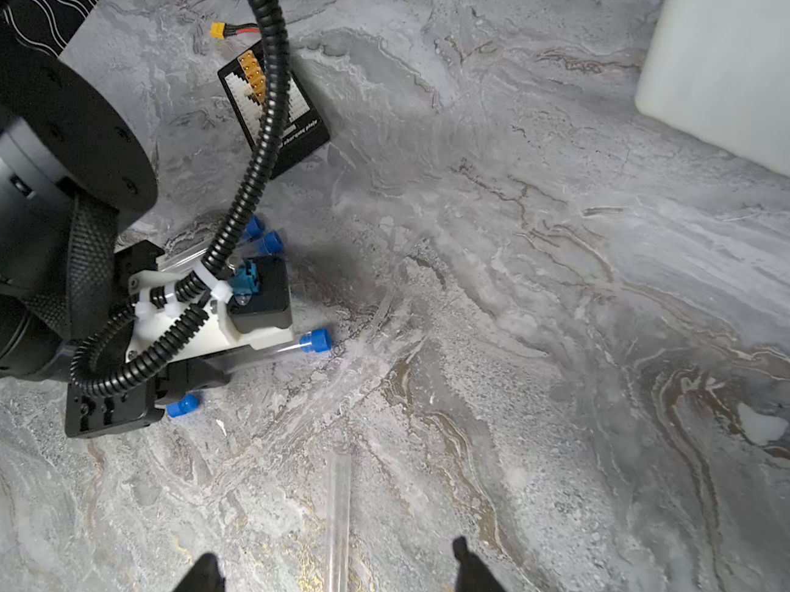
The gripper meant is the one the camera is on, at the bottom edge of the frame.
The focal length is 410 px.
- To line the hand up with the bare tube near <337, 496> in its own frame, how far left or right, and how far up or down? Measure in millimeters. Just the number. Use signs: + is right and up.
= (-6, -115)
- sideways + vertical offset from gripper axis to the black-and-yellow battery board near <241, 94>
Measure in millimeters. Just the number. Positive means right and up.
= (-102, 115)
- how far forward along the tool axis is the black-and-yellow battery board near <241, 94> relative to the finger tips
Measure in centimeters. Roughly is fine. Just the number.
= 39
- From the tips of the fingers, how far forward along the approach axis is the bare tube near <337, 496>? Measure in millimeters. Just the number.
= 138
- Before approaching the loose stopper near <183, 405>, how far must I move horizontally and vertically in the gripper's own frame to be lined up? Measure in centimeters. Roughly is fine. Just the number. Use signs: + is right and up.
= (-12, -8)
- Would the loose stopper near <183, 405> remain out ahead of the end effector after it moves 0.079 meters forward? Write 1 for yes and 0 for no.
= 1
